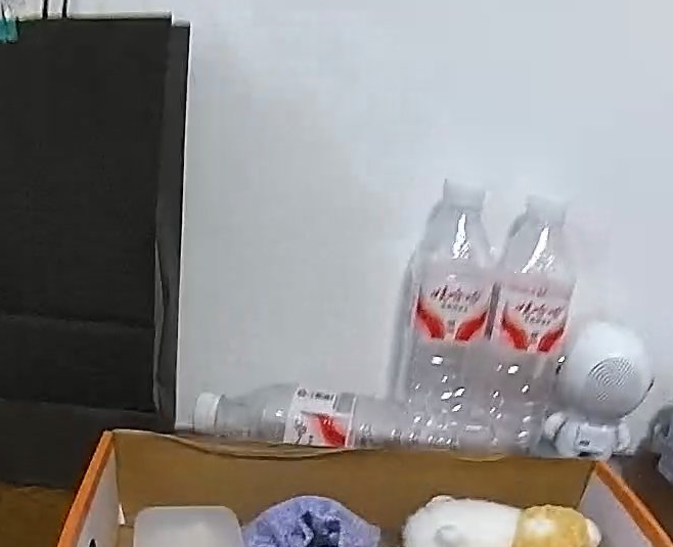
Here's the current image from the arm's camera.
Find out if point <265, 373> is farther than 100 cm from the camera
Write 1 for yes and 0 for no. 0
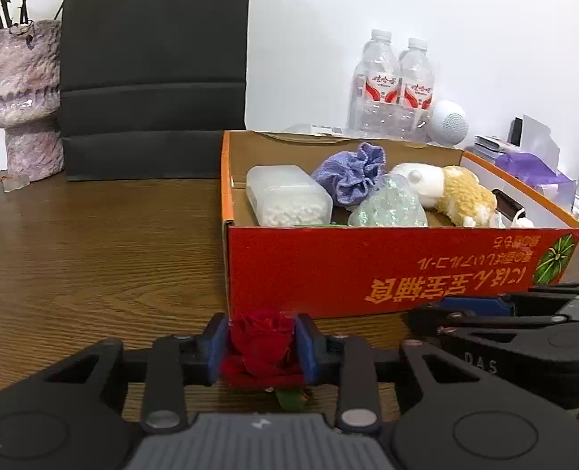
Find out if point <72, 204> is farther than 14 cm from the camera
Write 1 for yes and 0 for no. 1
